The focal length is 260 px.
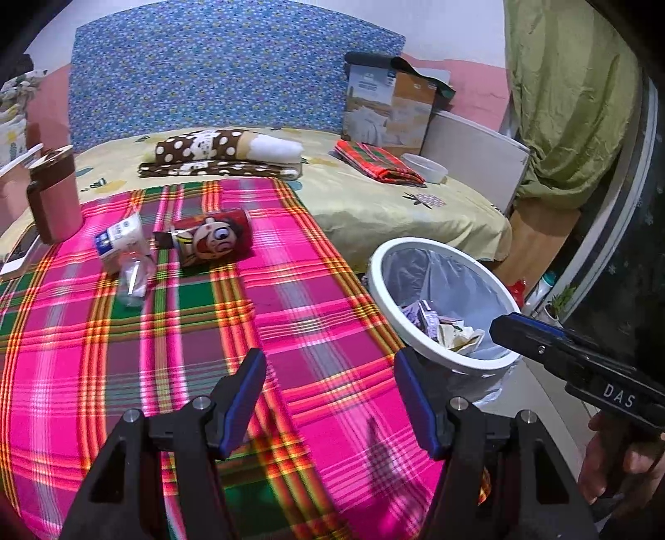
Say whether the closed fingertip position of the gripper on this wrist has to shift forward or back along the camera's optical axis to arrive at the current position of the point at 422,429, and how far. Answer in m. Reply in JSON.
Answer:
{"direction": "back", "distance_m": 0.058}

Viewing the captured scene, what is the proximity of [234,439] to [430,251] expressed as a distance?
15.74 inches

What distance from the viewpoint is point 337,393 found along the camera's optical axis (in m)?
0.184

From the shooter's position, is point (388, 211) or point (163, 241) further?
point (388, 211)

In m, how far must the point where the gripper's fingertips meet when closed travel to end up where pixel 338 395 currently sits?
0.071

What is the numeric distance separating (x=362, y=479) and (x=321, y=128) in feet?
5.240

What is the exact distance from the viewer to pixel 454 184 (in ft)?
3.526

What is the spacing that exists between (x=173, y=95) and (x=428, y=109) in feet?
4.331

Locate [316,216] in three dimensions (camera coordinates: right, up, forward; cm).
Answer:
(-3.0, 16.3, 57.7)

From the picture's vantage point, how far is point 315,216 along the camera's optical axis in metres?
0.577

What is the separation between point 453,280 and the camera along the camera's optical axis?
40.9 centimetres

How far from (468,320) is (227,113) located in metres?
1.400

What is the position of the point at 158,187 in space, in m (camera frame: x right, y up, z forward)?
(-0.303, 0.175, 0.357)

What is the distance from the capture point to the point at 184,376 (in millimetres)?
164

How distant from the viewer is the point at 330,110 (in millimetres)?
1251

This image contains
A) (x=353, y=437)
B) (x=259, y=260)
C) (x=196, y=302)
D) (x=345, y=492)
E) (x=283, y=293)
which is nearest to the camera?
(x=345, y=492)

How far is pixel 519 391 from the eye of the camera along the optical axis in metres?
0.801

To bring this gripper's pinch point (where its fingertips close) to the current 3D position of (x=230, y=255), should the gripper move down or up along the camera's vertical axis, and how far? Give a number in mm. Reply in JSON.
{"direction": "up", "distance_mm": 70}

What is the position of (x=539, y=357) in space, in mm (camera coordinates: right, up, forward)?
(117, -40, 103)

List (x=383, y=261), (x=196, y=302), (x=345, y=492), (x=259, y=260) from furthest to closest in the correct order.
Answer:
(x=383, y=261), (x=259, y=260), (x=196, y=302), (x=345, y=492)

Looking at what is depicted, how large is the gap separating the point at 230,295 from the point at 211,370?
81 mm

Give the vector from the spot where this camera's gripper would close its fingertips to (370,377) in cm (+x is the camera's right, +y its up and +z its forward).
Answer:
(3.4, -3.9, 6.8)

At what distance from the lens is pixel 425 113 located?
3.430ft

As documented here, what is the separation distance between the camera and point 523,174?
0.780 meters

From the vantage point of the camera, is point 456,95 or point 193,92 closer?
point 193,92

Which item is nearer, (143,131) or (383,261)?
(383,261)

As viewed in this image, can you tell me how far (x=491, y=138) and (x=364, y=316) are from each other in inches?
46.38
